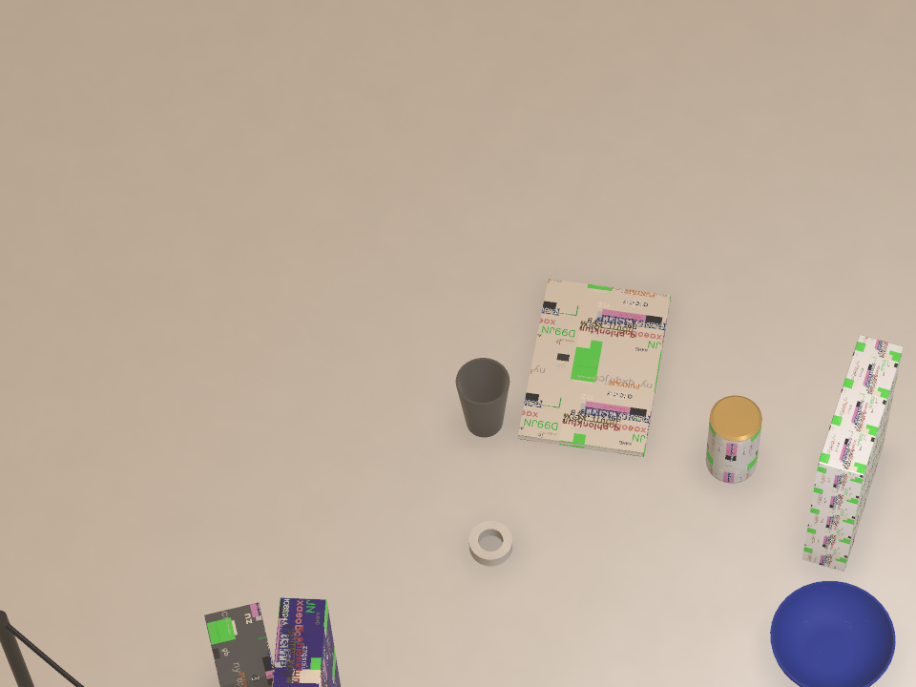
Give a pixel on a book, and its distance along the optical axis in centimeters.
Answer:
(594, 367), 379.3 centimeters

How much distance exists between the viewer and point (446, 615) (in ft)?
11.91

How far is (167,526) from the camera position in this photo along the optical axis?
12.156ft

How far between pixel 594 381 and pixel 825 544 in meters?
0.39

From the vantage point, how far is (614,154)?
156.57 inches

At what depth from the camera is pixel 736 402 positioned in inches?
143.04

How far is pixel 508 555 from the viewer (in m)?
3.66

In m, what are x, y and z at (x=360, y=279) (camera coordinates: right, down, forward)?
(-0.132, -0.087, 3.886)

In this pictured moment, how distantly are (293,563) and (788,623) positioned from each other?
0.63 metres

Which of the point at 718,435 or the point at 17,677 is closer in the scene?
the point at 17,677

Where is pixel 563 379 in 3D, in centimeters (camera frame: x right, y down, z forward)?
(13.9, 4.7, 378.6)

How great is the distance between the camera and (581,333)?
3820 mm

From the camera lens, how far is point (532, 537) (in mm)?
3681

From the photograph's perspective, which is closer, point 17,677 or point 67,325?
point 17,677

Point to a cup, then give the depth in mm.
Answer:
(483, 395), 3758 mm

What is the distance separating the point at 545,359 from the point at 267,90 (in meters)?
0.59

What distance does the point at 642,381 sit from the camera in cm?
378.0

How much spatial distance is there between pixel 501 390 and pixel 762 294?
396 millimetres

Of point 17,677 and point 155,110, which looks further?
point 155,110
